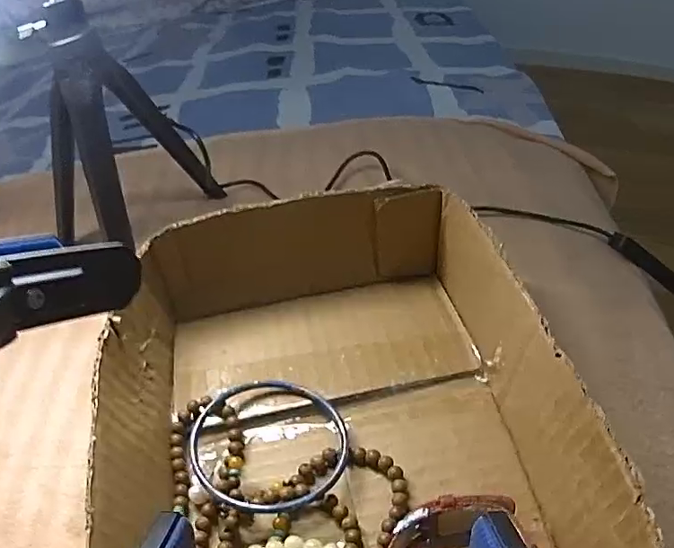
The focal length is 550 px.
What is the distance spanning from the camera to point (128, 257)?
0.479ft

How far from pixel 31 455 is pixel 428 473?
204mm

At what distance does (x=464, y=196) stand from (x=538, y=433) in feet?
0.70

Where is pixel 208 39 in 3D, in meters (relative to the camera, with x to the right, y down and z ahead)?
(-0.198, -0.380, 0.810)

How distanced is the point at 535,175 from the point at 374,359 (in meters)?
0.23

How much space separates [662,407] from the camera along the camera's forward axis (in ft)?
0.82

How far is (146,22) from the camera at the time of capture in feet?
3.12

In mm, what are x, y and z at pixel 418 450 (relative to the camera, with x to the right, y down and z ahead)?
(36, 77, 232)

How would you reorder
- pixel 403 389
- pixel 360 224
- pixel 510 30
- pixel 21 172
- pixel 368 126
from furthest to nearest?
pixel 510 30 → pixel 21 172 → pixel 368 126 → pixel 360 224 → pixel 403 389

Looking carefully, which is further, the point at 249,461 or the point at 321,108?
the point at 321,108

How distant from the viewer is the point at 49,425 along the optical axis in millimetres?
264

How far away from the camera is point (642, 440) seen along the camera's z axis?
23.6 centimetres

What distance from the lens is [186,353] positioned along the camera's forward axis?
0.932 ft

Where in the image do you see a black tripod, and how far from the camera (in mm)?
[83,149], 294 mm

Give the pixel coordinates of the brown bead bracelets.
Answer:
(388, 477)

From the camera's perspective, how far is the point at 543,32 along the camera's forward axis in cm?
142.0

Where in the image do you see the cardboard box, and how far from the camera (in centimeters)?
(578, 428), 18.2 centimeters

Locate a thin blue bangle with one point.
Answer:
[200, 454]

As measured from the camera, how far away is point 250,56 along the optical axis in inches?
28.11

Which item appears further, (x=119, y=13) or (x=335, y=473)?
(x=119, y=13)

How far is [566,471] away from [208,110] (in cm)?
51.7
